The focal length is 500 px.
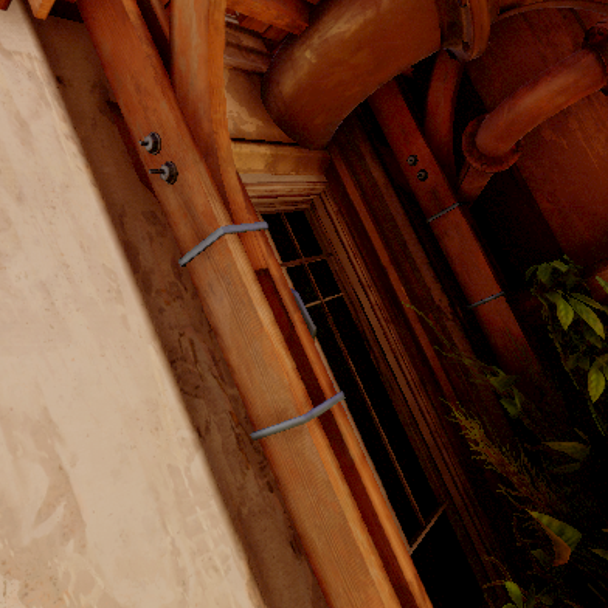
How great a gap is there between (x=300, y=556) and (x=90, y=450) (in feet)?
2.58

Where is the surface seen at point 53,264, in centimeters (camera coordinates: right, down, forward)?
(-64, -11, 129)

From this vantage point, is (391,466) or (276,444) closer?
(276,444)

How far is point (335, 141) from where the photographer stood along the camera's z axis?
3094mm

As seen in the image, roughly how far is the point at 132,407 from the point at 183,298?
0.47 meters

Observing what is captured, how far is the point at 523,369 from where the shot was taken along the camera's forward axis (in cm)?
284

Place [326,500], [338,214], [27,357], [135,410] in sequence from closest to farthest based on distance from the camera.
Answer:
[27,357] < [135,410] < [326,500] < [338,214]

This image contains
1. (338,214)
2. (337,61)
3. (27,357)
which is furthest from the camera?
(338,214)

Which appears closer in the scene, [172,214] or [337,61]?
[172,214]

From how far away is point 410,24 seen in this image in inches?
85.7

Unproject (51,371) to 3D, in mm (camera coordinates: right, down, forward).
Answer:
(-585, 152, 1195)

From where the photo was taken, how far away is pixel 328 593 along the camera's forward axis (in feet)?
4.85

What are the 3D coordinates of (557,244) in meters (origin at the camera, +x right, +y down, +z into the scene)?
(1.40, -0.34, 2.67)

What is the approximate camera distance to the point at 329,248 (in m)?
3.09

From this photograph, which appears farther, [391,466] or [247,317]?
[391,466]

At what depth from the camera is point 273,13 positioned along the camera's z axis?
2.17 metres

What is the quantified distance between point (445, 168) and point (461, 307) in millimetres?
880

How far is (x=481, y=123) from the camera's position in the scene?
82.6 inches

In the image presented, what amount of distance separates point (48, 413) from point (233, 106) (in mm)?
1884

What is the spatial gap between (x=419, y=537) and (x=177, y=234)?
2.06 m

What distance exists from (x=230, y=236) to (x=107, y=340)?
438 millimetres

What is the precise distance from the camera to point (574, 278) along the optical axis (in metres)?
2.36

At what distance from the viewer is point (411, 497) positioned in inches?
110
